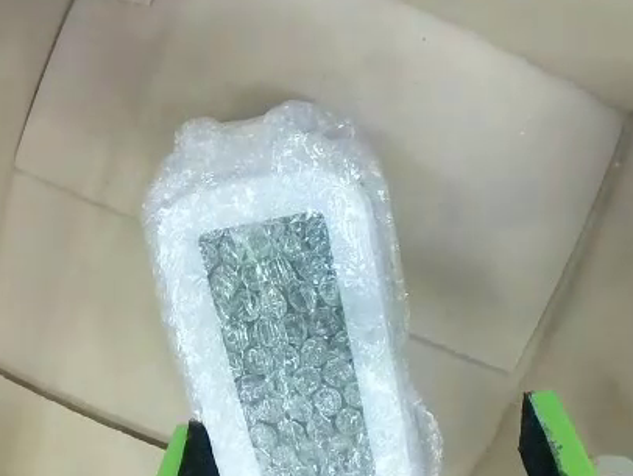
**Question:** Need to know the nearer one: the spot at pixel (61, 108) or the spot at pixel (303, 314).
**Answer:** the spot at pixel (303, 314)

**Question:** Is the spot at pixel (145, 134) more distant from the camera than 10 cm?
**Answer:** yes

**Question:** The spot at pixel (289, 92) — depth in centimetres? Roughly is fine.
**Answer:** 22 cm

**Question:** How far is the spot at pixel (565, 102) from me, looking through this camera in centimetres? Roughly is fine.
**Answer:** 22 cm

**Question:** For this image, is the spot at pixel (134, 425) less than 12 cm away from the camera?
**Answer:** no

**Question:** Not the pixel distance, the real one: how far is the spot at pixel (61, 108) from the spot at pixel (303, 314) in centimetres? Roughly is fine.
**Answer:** 14 cm

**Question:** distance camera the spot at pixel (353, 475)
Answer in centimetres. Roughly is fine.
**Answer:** 19 cm

